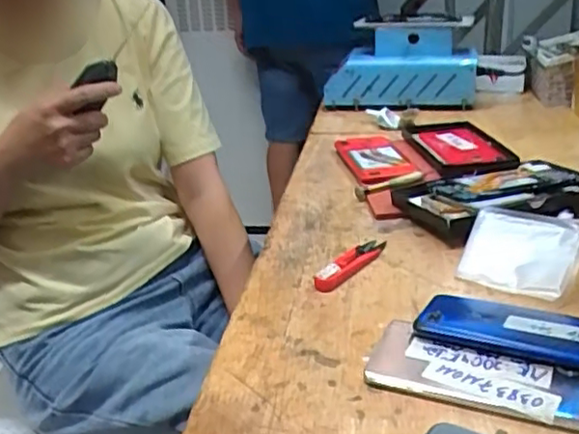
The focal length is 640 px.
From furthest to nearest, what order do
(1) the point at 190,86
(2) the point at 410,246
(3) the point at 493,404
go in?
(1) the point at 190,86, (2) the point at 410,246, (3) the point at 493,404

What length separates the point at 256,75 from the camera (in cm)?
162.4

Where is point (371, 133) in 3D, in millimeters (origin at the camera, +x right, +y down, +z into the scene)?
(118, -120, 923)

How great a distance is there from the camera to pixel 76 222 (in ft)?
2.461

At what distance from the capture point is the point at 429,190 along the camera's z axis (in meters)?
0.649

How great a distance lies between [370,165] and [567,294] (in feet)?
1.053

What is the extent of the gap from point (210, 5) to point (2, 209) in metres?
1.115

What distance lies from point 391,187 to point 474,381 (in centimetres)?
33.0

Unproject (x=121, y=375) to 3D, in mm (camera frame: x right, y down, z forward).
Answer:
(-181, 171, 701)

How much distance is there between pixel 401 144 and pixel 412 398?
1.584 ft

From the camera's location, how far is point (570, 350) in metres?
0.411

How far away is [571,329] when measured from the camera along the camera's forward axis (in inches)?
16.84

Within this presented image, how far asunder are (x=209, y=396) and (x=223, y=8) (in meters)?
1.485

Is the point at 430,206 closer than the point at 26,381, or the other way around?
the point at 430,206

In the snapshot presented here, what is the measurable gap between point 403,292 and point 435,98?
1.733ft

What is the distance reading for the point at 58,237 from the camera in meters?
0.746

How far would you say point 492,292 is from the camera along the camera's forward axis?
19.73 inches

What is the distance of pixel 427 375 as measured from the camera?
0.411m

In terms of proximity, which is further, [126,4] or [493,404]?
[126,4]

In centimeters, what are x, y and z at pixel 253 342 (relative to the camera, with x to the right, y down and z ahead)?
(-2.6, 9.1, 46.6)

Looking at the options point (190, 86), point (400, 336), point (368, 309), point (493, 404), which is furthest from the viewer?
point (190, 86)

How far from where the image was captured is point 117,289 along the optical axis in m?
0.766

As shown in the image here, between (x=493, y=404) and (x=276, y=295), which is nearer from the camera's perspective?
(x=493, y=404)
